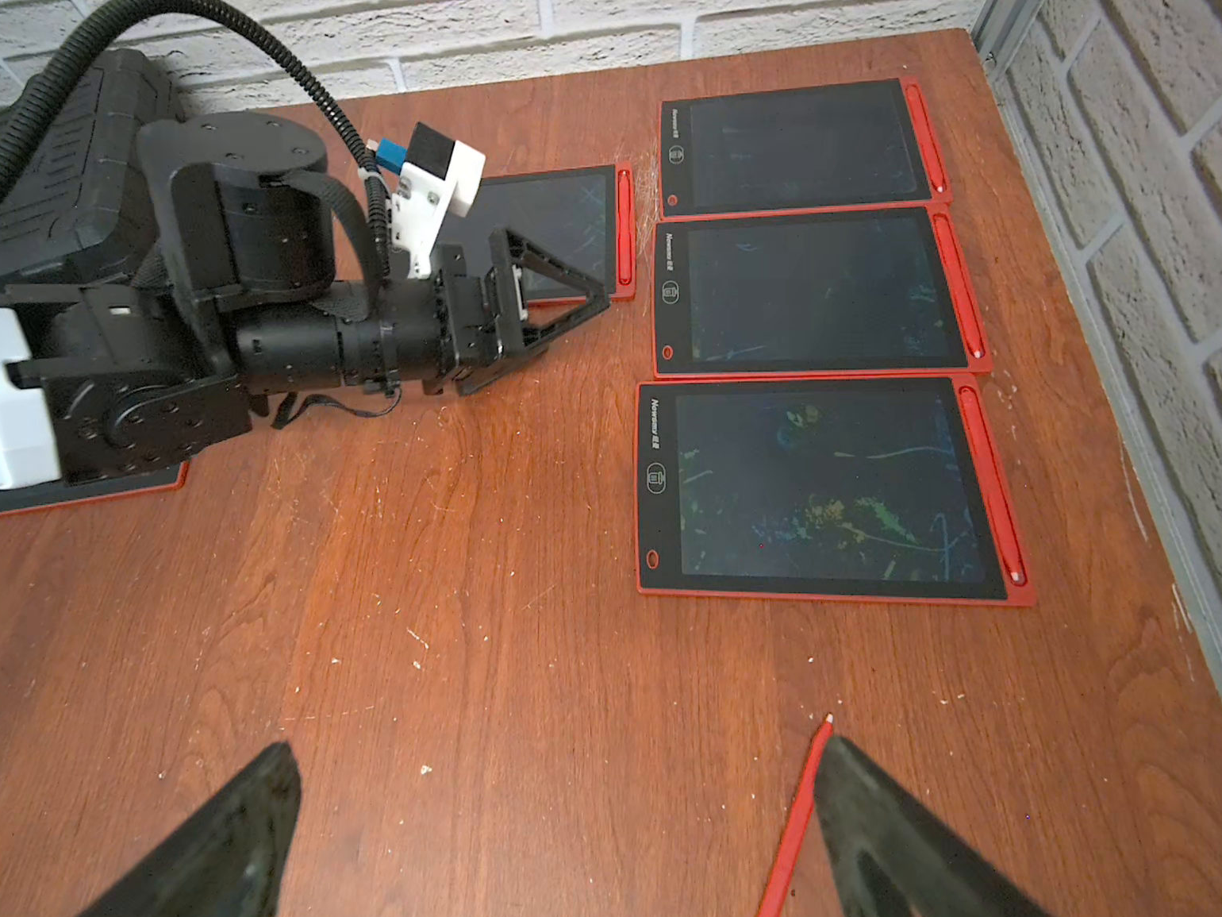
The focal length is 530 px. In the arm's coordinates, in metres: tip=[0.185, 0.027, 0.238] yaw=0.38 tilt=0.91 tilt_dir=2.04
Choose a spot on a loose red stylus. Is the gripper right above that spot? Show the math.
Loose red stylus: pixel (792, 834)
Where the gripper would land: (609, 750)
Offset right in the picture ~ 0.093 m
Offset up in the picture ~ -0.036 m
Picture right, in the arm's axes = (cos(yaw), sin(yaw)) = (cos(0.38), sin(0.38)) = (0.929, 0.371)
Picture up, in the arm's axes = (-sin(yaw), cos(yaw)) = (-0.371, 0.929)
Move = offset right * picture right + offset up * picture up = 0.093 * (0.929, 0.371) + (-0.036) * (-0.371, 0.929) = (0.100, 0.001) m
New position = tip + move = (0.185, 0.027) + (0.100, 0.001) = (0.285, 0.028) m
Length of the move = sqrt(0.100**2 + 0.001**2) = 0.100 m
Lined up (within 0.02 m)? 0.100 >= 0.02, so no
